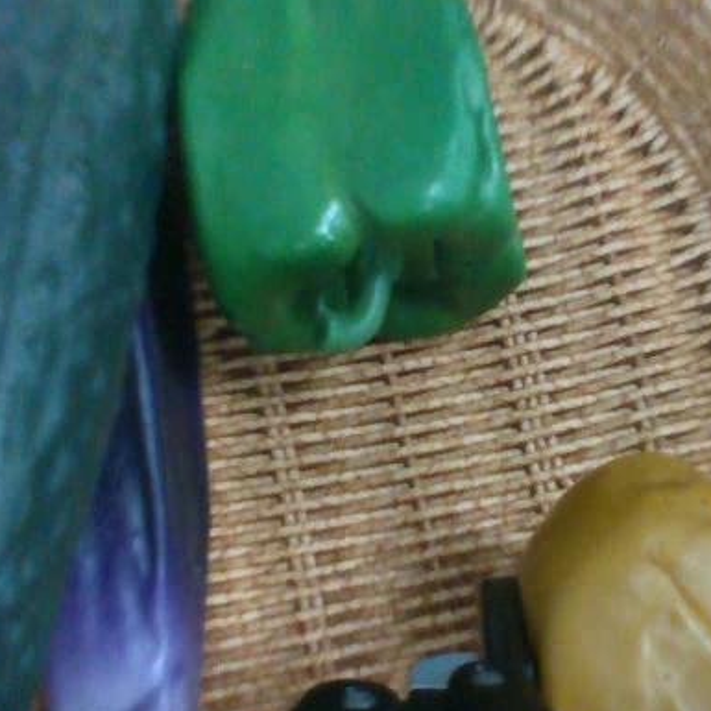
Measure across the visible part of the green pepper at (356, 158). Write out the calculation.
Physical size ≈ 5.8 cm
Endpoints: (186, 186), (497, 136)
Size in pixels = sqrt((497 - 186)^2 + (186 - 136)^2) = 315 px
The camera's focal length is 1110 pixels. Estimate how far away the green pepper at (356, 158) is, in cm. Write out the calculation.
Distance from the camera = focal length * physical size / size in pixels = 1110 * 5.8 / 315 = 20.4 cm
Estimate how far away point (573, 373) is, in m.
0.264
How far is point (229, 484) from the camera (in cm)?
26.0
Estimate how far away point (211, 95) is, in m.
0.209
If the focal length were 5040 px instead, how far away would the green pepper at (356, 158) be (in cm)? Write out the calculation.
Distance from the camera = focal length * physical size / size in pixels = 5040 * 5.8 / 315 = 92.8 cm
